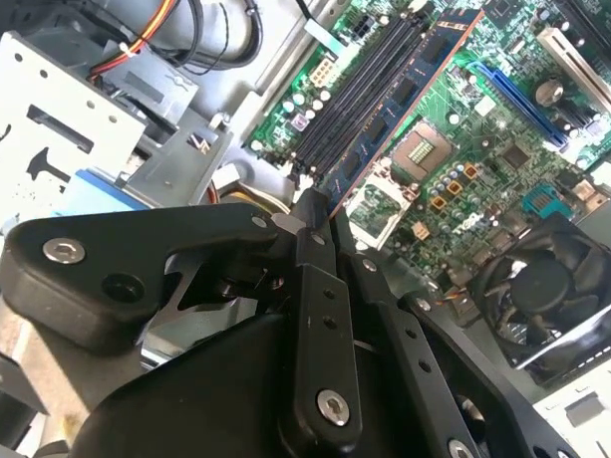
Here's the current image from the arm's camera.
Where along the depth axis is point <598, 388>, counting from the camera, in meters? It's roughly 0.242 m from the lens.
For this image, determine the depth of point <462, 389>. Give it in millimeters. Maybe 95 mm.
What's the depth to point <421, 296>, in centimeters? 11.8 cm.
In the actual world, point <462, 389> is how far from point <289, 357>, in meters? It comes to 0.049 m.
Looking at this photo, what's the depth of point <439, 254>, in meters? Depth: 0.382 m.
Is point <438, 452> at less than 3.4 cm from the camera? no
